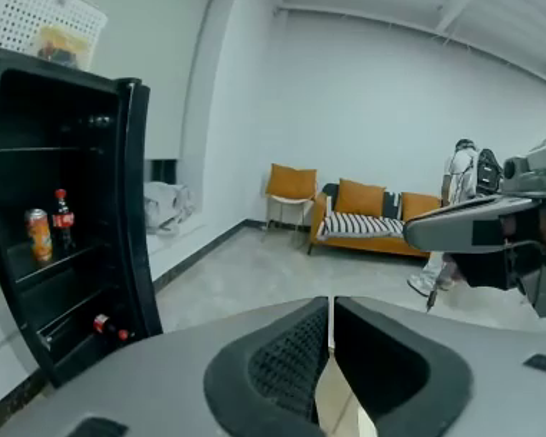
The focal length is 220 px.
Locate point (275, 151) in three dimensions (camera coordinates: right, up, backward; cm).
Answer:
(1.6, 77.8, -246.0)

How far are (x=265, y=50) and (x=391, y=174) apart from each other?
206.4 cm

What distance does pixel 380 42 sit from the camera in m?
1.834

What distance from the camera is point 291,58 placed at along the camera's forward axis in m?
2.145

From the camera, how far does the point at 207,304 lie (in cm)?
132.6

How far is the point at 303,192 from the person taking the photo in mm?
2330

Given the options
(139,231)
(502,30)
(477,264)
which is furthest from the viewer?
(502,30)

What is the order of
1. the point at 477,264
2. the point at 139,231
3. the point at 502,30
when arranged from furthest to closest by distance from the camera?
the point at 502,30
the point at 139,231
the point at 477,264

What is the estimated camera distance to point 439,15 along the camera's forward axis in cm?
135.8

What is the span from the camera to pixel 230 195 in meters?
2.172

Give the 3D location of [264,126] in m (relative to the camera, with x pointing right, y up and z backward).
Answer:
(-0.130, 1.056, -2.414)

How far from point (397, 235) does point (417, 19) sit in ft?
8.521

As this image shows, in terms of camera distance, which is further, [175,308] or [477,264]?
[175,308]

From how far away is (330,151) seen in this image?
2.318 m

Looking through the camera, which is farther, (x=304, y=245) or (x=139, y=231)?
(x=304, y=245)

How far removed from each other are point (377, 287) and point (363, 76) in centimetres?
224.9

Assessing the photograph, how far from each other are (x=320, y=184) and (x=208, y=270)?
1501mm

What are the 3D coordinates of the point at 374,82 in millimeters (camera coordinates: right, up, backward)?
(1103, 1564, -1985)

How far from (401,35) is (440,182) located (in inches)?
75.88

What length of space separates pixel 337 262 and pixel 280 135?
1.543 meters

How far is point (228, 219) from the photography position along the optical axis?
2242mm

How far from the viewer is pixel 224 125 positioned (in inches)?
69.11

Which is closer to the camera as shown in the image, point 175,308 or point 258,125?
point 175,308
